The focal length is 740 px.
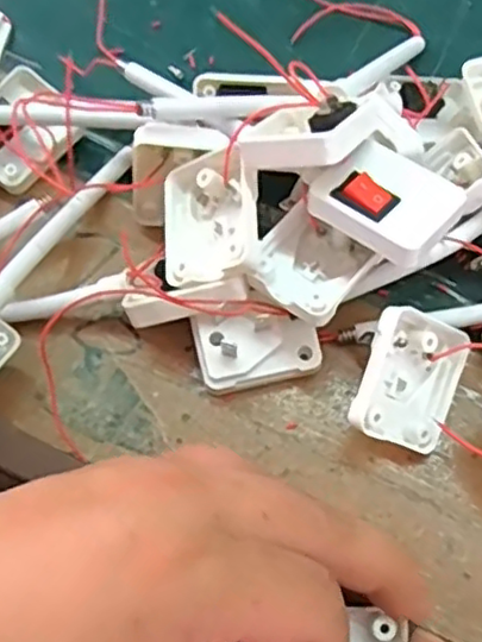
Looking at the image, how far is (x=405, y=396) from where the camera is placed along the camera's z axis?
0.275 m

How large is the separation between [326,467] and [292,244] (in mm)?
87

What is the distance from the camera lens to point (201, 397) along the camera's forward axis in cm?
29.2

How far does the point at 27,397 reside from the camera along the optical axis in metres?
0.294

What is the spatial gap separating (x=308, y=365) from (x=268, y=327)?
22mm

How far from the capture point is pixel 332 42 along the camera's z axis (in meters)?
0.378

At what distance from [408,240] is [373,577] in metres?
0.113

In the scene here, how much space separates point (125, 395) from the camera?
0.964ft

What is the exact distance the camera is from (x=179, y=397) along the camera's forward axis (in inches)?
11.53

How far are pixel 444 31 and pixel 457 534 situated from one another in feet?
0.827

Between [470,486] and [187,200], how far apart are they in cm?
15.6

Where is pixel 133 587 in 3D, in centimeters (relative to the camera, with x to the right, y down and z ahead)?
(-2.4, 6.1, 16.4)

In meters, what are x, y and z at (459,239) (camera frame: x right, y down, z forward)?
(0.089, -0.032, 0.295)

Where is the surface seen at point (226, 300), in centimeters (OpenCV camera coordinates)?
(-0.5, -0.7, 27.4)

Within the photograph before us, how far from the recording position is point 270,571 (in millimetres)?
175

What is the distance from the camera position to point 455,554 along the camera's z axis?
0.846ft

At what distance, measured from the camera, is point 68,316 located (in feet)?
1.000
